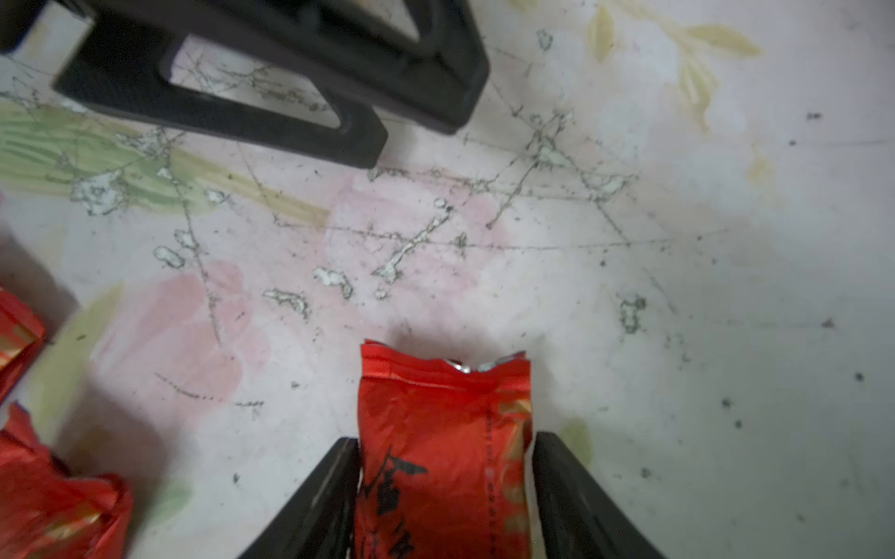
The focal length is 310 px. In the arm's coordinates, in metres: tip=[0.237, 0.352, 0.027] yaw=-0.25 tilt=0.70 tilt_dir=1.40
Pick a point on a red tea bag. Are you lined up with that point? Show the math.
Red tea bag: pixel (444, 416)
Where the gripper would land, going straight down: (445, 451)
Offset right in the picture ~ 0.000 m
Offset up in the picture ~ 0.011 m
Picture right, in the arm's axes = (cos(yaw), sin(yaw)) = (cos(-0.25), sin(-0.25)) = (0.969, -0.247)
Picture up, in the arm's axes = (-sin(yaw), cos(yaw)) = (0.247, 0.969)
Move = offset right * picture right + offset up * picture up = 0.000 * (0.969, -0.247) + 0.011 * (0.247, 0.969) = (0.003, 0.011) m
New position = tip + move = (0.237, 0.352) + (0.003, 0.011) = (0.240, 0.363) m
Distance to move = sqrt(0.003**2 + 0.011**2) = 0.011 m
Lined up (within 0.02 m)? 0.011 < 0.02, so yes
